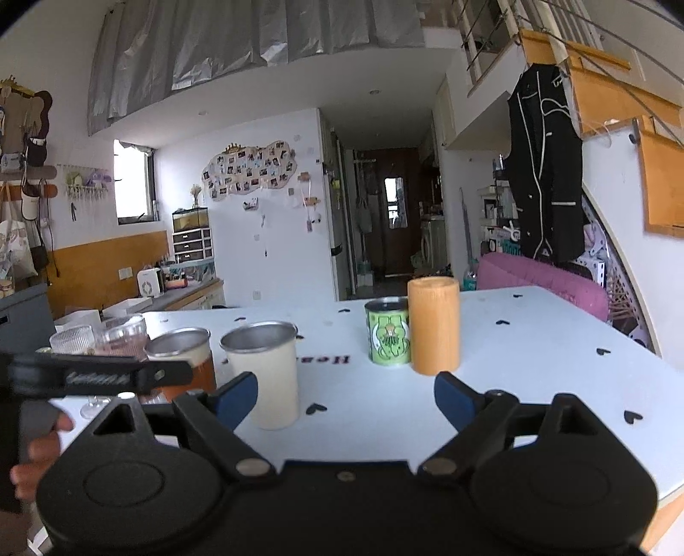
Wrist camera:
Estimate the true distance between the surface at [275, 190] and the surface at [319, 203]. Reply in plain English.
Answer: Measured point to point, the surface at [275, 190] and the surface at [319, 203] are 0.41 meters apart.
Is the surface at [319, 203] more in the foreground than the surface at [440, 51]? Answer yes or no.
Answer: No
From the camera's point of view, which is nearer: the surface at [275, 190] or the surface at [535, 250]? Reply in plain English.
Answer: Weighing the surface at [275, 190] against the surface at [535, 250] for camera distance, the nearer is the surface at [535, 250].
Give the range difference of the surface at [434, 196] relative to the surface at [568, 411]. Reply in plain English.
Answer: The difference in camera distance, the surface at [434, 196] minus the surface at [568, 411], is 4.20 meters.
